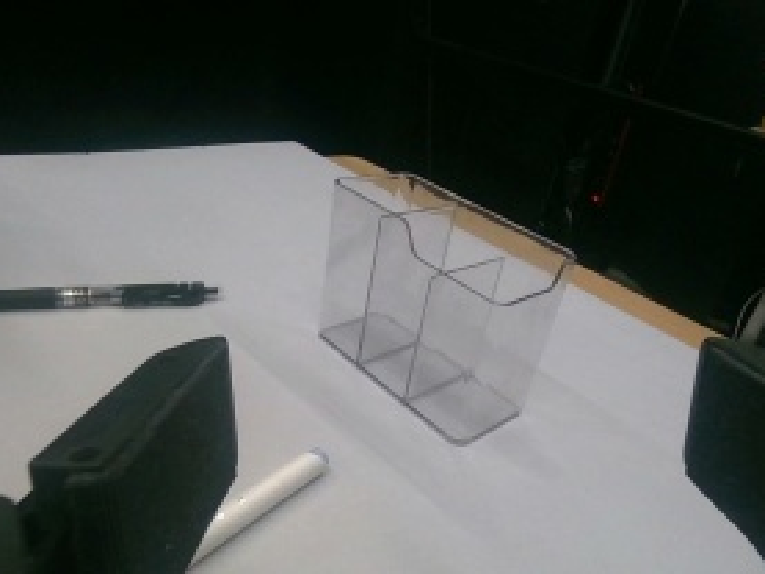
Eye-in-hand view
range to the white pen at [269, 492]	25.1 cm
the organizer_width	13.1 cm
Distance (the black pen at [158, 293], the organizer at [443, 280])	19.3 cm
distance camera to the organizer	29.0 cm
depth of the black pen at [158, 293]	37.8 cm
